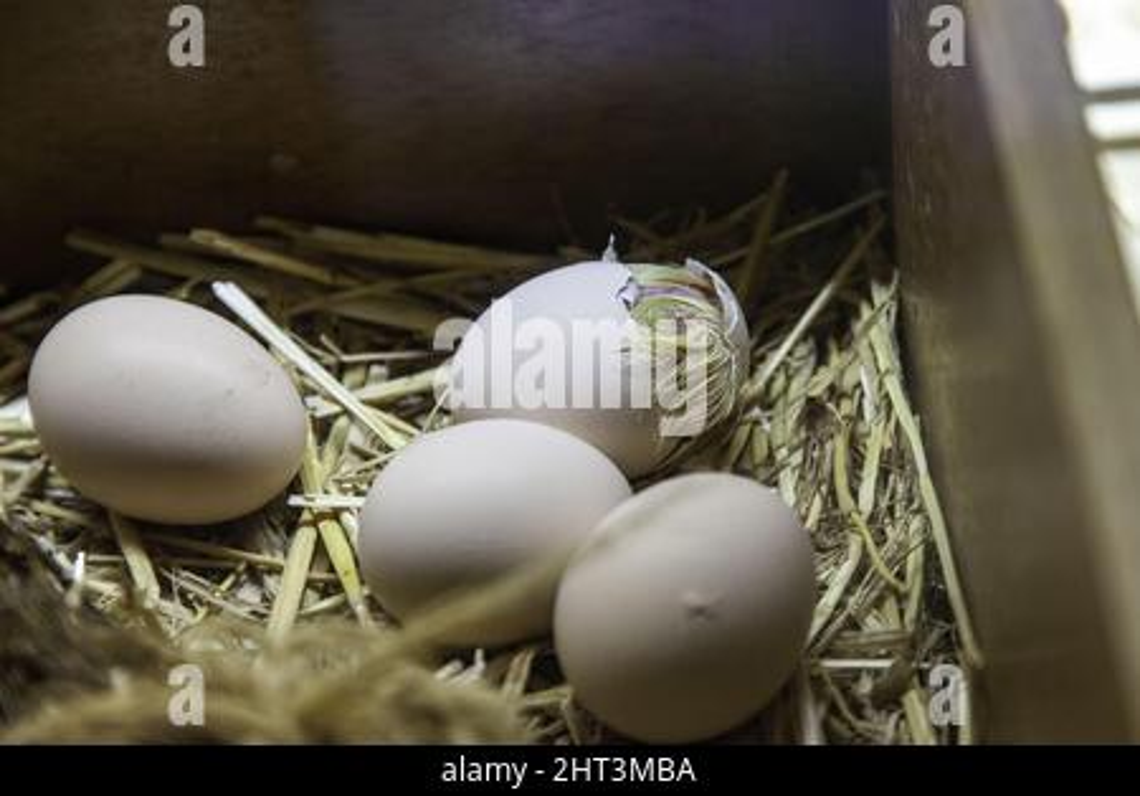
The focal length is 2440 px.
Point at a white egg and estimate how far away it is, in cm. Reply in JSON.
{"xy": [596, 358], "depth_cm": 46.7}
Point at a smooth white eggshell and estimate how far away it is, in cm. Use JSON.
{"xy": [581, 363], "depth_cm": 46.6}
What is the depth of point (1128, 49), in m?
0.423
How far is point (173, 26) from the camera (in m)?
0.514
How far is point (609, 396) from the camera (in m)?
0.467
